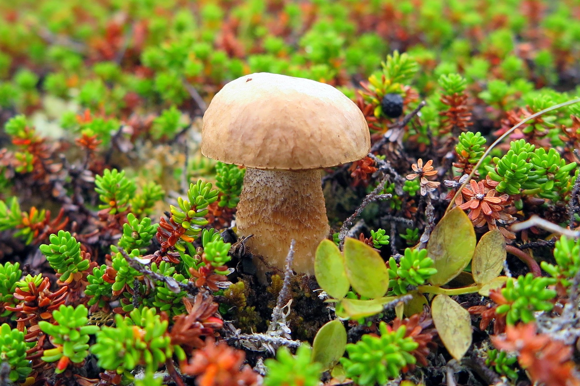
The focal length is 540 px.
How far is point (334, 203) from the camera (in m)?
0.24
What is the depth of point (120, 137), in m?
0.26
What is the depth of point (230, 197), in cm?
21.5
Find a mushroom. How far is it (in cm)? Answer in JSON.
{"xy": [283, 158], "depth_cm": 16.6}
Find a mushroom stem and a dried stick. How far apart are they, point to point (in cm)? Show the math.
Mushroom stem: pixel (282, 216), depth ≈ 19.7 cm
Dried stick: pixel (284, 288), depth ≈ 17.0 cm
Offset in the image plane ≈ 2.1 cm
Depth offset = 19.7 - 17.0 = 2.7 cm
Distance = √(offset in the image plane² + depth offset²) = √(2.1² + 2.7²) = 3.4 cm
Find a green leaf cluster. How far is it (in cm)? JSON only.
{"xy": [133, 342], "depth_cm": 14.9}
